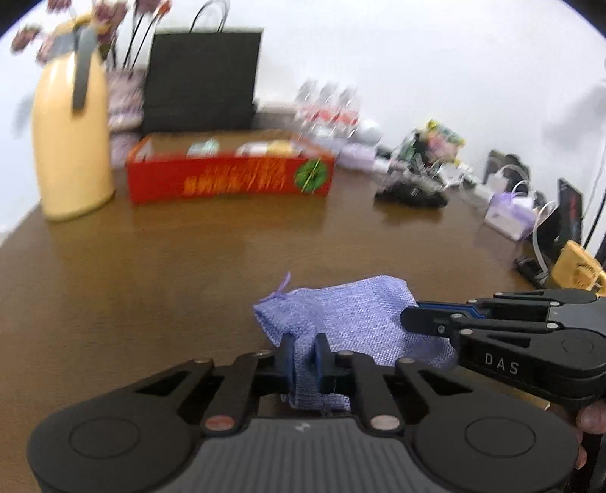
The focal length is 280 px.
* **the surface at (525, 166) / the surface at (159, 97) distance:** 158.3 cm.
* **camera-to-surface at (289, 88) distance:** 63.5 cm.
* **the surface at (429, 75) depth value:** 70.2 cm.
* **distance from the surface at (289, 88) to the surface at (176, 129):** 32.1 cm.
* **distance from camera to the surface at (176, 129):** 51.1 cm.
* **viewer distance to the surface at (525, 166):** 104.8 cm.
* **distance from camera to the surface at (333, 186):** 50.8 cm.
